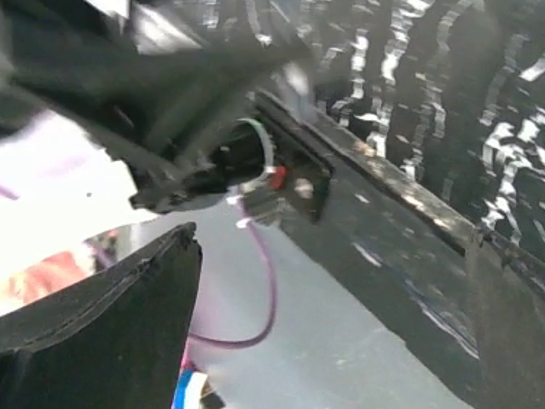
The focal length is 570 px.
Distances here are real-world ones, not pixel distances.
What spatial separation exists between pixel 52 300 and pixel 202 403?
2.817 ft

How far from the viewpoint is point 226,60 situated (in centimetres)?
23.2

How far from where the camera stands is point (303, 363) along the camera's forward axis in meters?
0.66

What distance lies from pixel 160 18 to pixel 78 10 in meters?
0.48

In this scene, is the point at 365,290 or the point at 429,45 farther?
the point at 365,290

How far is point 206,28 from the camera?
627mm

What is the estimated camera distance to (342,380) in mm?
604

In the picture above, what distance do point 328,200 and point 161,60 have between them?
0.34 metres

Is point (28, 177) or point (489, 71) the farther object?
point (28, 177)

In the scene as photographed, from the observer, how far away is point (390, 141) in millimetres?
453

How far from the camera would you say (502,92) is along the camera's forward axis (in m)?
0.36

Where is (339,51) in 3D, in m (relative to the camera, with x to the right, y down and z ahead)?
(0.057, -0.129, 0.470)

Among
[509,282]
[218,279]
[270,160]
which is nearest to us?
[509,282]

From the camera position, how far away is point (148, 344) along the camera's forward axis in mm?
112

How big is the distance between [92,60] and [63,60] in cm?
1.0

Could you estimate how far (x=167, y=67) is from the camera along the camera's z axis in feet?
0.73

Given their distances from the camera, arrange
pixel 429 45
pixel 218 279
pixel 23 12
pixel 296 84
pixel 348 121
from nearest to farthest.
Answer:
pixel 23 12, pixel 429 45, pixel 348 121, pixel 296 84, pixel 218 279

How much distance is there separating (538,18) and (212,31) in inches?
15.03

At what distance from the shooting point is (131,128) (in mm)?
240

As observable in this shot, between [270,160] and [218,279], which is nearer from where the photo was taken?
[270,160]

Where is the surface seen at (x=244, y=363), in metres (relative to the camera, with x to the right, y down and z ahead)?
(-0.035, 0.209, 0.779)

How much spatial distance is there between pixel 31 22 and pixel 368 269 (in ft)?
1.26

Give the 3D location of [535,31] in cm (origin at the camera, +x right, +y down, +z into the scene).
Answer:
(16.2, -10.6, 32.7)
